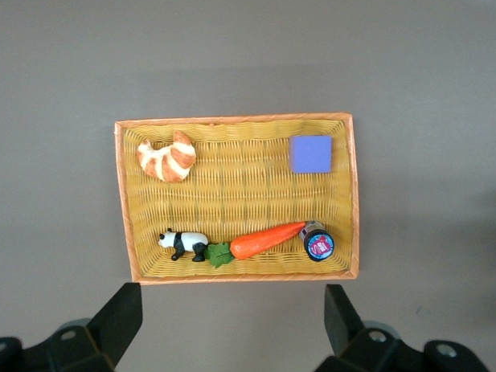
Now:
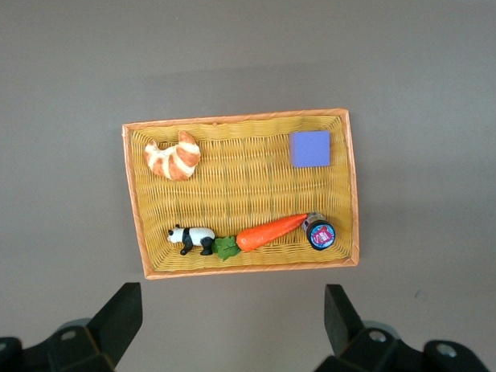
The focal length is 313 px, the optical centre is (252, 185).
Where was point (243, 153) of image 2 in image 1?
[241, 156]
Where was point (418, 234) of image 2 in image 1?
[421, 247]
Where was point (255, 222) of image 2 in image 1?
[250, 229]
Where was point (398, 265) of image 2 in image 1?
[399, 279]
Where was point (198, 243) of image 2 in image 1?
[190, 248]
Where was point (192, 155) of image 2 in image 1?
[187, 156]
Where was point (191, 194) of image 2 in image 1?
[185, 197]
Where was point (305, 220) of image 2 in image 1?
[303, 229]
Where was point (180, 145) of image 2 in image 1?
[175, 146]
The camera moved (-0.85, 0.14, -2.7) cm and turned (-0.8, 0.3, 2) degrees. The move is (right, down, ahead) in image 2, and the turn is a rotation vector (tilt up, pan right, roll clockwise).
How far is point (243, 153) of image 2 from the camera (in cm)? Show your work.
Same point in image 1: (241, 156)
Lens distortion: small
With the camera's turn undone = (241, 156) rotated by (0.8, -0.3, -2) degrees = (238, 152)
Disparity in x = 238 - 243 = -5 px, too small to triangulate
Depth by eye ≈ 60.2 cm
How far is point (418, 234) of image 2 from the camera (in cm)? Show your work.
Same point in image 1: (421, 247)
Lens distortion: small
With the camera's turn undone = (421, 247) rotated by (0.8, -0.3, -2) degrees = (420, 236)
Disparity in x = 420 - 418 = 2 px, too small to triangulate
Depth by eye ≈ 62.8 cm
